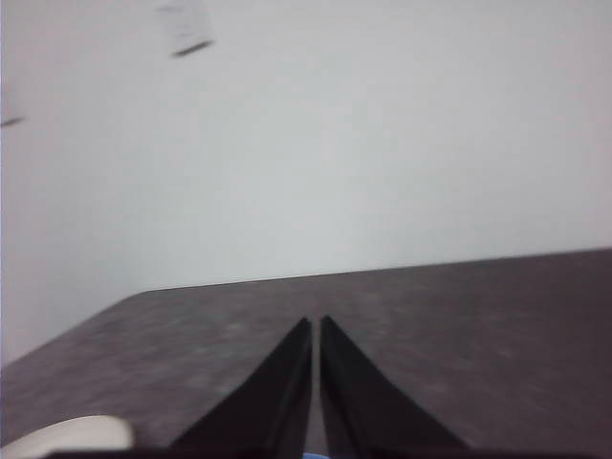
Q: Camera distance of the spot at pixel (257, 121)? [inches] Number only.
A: 31.2
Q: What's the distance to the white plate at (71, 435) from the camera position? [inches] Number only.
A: 19.0
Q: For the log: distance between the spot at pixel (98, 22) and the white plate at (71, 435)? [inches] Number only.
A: 29.2
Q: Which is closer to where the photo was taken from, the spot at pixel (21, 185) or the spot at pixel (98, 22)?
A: spot at pixel (98, 22)
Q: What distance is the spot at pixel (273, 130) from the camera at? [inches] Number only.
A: 30.9
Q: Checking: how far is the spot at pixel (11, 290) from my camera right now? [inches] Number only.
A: 48.1
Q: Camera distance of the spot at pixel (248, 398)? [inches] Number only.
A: 3.2
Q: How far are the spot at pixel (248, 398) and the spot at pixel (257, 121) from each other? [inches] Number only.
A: 29.6
